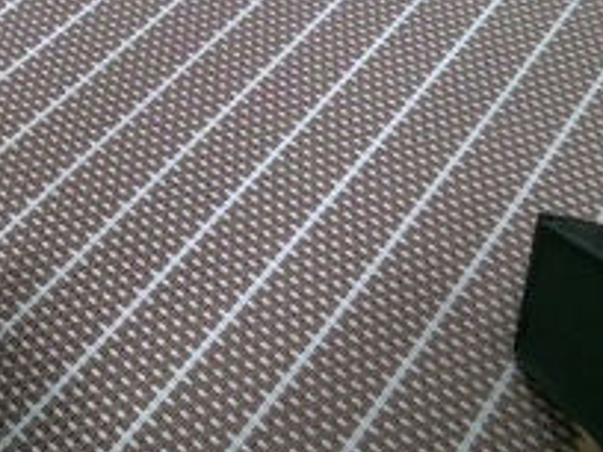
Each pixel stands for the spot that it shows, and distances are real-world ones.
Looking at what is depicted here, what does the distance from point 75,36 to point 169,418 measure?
77mm

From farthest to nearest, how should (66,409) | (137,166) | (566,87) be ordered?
(566,87) → (137,166) → (66,409)

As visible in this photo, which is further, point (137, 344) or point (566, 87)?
point (566, 87)

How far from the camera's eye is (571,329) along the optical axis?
0.282ft

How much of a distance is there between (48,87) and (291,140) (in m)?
0.05

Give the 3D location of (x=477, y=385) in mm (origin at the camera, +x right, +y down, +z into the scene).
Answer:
(26, 24, 103)

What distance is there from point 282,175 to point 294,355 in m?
0.03

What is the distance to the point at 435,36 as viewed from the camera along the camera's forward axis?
0.13 metres

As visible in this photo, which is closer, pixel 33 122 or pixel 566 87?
pixel 33 122

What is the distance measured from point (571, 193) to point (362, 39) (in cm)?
4.8

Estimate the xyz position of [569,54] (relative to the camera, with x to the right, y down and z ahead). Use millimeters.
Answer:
(52, -34, 137)

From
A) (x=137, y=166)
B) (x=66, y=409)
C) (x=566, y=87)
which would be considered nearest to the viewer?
(x=66, y=409)

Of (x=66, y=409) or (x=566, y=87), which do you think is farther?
(x=566, y=87)

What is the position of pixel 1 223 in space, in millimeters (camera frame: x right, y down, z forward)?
(-51, 0, 101)

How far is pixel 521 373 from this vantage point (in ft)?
0.34

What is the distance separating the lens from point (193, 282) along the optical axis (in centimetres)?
10.2

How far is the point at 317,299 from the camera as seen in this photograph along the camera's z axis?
0.343 ft

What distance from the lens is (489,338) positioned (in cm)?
10.7

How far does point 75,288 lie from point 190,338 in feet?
0.07

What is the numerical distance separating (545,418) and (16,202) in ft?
0.29

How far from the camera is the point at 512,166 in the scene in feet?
0.40

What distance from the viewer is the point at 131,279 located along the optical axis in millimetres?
101

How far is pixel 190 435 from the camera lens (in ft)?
0.30
